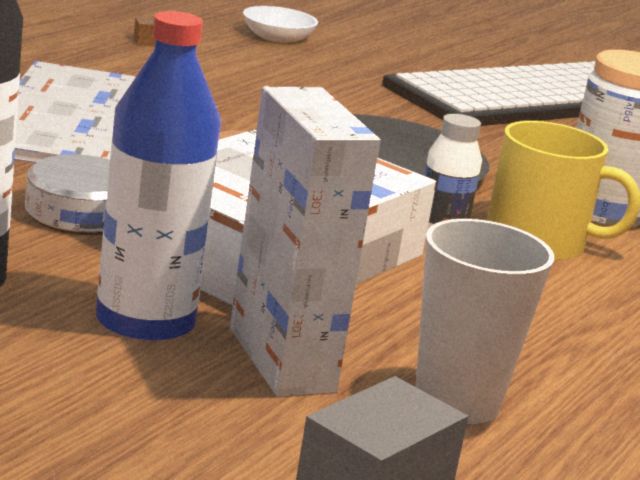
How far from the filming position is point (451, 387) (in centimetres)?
90.9

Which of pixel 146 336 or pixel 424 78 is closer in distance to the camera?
pixel 146 336

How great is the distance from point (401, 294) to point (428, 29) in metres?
0.78

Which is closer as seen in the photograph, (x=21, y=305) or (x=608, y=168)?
(x=21, y=305)

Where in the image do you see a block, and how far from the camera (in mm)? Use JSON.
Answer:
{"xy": [144, 32], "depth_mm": 1559}

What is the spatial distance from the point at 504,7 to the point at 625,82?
0.77 meters

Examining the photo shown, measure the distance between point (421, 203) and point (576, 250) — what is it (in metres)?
0.16

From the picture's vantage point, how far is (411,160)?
1.34 metres

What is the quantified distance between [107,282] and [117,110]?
0.12m

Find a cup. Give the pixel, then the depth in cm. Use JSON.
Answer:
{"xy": [477, 311], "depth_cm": 88.0}

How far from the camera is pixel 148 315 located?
3.128ft

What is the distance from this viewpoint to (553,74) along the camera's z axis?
5.362 feet

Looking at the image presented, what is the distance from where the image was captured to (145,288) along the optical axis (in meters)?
0.94

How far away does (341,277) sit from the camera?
0.90 metres

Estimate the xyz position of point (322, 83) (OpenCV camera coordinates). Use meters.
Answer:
(0.003, -0.165, 1.535)

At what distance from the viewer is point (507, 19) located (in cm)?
190.9

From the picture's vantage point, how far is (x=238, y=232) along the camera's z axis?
100.4cm

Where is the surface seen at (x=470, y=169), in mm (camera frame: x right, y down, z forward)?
(120, -56, 1162)
